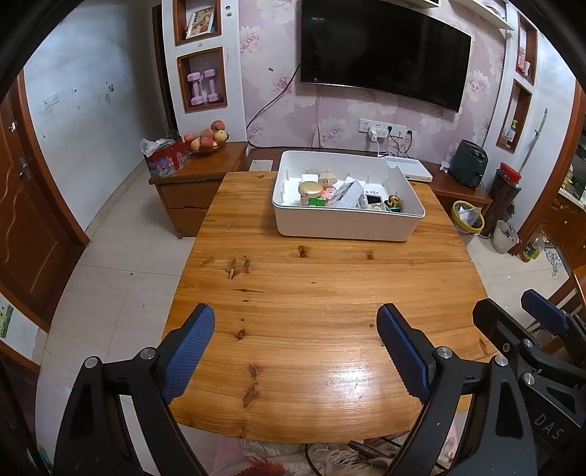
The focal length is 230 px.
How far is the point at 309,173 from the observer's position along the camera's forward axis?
0.594m

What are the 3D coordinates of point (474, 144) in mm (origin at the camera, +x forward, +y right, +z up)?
(1080, 1270, 706)

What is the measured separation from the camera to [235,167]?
104.3cm

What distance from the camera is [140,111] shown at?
5.675 feet

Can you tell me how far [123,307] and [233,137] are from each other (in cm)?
122.0

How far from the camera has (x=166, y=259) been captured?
123.6cm

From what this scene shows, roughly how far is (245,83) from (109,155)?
60.63 inches

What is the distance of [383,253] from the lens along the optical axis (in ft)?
1.431

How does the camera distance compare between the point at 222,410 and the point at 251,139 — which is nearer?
the point at 222,410

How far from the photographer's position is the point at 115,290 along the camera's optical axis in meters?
1.065

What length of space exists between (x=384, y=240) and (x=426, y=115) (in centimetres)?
128.1

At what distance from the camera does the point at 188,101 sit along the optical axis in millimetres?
1042

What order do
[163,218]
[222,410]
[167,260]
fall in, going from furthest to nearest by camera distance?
[163,218]
[167,260]
[222,410]

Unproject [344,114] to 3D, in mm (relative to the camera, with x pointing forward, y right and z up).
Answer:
(1204, 316, 809)

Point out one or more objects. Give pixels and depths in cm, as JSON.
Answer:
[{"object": "wooden table", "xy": [311, 293], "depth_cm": 37.6}]

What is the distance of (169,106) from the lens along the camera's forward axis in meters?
2.038

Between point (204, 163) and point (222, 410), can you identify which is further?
point (204, 163)

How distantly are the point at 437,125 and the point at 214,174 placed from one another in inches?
57.59
